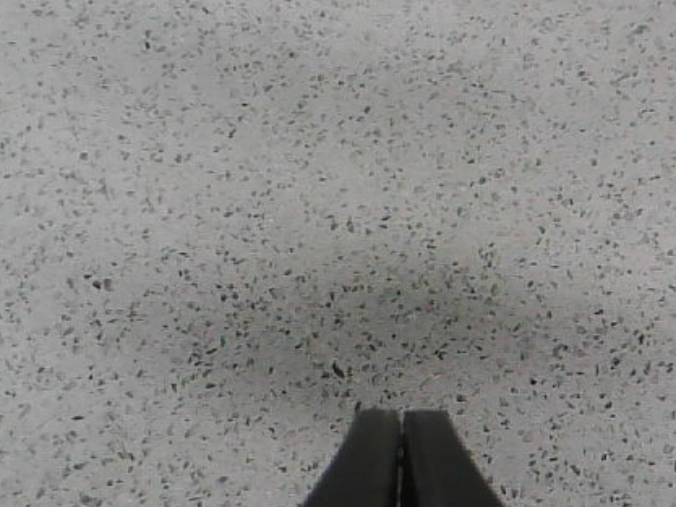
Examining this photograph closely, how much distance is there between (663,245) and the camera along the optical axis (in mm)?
259

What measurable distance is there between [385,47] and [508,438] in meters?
0.147

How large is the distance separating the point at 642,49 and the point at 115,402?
0.219m

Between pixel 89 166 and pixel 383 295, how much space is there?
0.372 feet

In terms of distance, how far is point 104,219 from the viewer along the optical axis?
0.923 ft

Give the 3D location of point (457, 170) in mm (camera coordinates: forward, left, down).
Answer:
(276, -42, -29)

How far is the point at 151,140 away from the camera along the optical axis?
0.291 metres

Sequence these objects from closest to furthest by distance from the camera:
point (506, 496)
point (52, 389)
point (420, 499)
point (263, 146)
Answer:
point (420, 499)
point (506, 496)
point (52, 389)
point (263, 146)

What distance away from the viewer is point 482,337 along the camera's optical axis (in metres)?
0.254

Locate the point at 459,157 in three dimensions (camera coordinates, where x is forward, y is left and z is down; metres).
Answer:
(0.278, -0.043, -0.033)

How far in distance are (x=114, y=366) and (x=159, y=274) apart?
3.3cm

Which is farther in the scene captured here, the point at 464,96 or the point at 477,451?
the point at 464,96

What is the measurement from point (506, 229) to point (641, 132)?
0.199 ft

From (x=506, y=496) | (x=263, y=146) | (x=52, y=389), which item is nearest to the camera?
(x=506, y=496)

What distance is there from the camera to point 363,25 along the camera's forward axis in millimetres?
300

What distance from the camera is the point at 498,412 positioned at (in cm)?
24.5

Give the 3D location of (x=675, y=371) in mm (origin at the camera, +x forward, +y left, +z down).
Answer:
(244, -106, 37)

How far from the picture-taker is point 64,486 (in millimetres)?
251

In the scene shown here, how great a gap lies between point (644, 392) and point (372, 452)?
173 mm

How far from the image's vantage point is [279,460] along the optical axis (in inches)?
9.72

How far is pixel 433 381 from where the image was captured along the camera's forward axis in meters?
0.251

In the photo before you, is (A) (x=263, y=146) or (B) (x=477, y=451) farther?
(A) (x=263, y=146)

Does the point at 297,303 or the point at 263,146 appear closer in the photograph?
the point at 297,303
